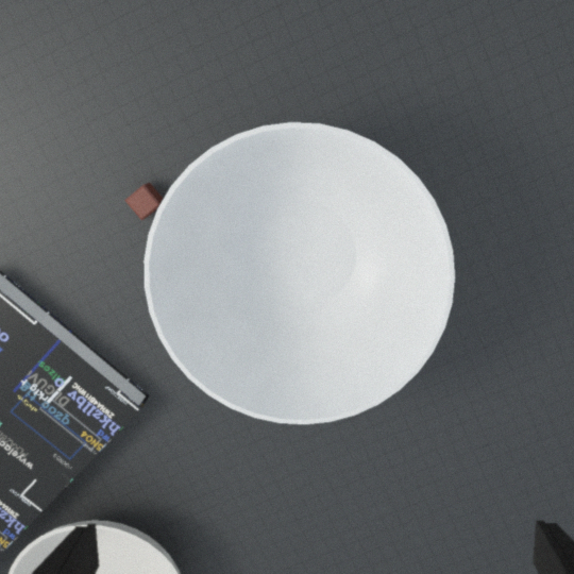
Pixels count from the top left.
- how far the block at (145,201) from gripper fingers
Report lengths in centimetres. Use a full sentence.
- The distance separating the block at (145,201) from the fingertips is 37 centimetres.
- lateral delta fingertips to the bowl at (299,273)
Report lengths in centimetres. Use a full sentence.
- To line the gripper up with the bowl at (299,273), it needs to move 1 centimetre to the left.
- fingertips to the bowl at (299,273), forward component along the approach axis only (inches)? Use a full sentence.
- The gripper's remaining advance to be level with the bowl at (299,273) is 14 inches.
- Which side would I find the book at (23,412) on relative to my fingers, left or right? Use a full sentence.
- To bring the tool in line with the book at (23,412), nudge it left.
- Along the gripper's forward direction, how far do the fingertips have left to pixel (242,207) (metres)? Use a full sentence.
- Looking down the gripper's axis, the fingertips are behind pixel (242,207) by 0.35 metres.
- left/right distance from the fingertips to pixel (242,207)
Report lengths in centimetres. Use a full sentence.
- The left/right displacement of pixel (242,207) relative to the tool tip is 5 centimetres to the left.
